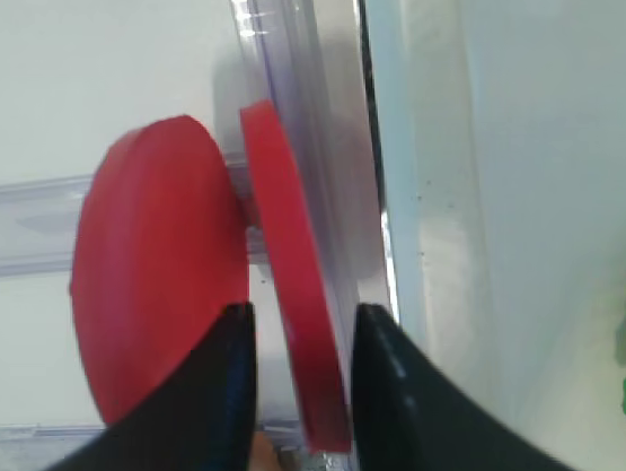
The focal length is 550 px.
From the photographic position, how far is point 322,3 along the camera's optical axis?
0.469 feet

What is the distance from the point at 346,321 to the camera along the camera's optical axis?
19.7 cm

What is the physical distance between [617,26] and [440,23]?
0.043 metres

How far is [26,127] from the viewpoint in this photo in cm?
17.2

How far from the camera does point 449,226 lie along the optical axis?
6.81 inches

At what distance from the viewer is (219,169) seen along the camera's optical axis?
0.511ft

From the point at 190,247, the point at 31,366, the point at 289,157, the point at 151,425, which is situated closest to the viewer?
the point at 151,425

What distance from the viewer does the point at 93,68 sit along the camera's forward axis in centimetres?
15.9

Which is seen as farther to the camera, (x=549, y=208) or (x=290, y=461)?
(x=290, y=461)

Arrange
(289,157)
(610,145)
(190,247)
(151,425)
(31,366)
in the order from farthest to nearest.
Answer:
(31,366) > (610,145) > (190,247) > (289,157) > (151,425)

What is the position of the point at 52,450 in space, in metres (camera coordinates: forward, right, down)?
(0.252, -0.116, 0.095)

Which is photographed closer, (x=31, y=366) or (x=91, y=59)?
(x=91, y=59)

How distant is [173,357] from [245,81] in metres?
0.082

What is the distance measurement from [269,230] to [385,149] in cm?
7.6

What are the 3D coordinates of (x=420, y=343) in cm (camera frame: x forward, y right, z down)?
(19.8, 3.7, 3.8)

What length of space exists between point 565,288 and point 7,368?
21.4 centimetres

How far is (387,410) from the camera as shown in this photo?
0.084 m

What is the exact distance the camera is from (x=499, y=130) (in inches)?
6.13

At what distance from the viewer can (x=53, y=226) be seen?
0.623ft

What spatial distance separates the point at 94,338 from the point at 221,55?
8.9 centimetres

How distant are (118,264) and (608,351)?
164 mm

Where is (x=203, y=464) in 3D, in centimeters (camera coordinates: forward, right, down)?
(6.9, -1.3, 2.7)
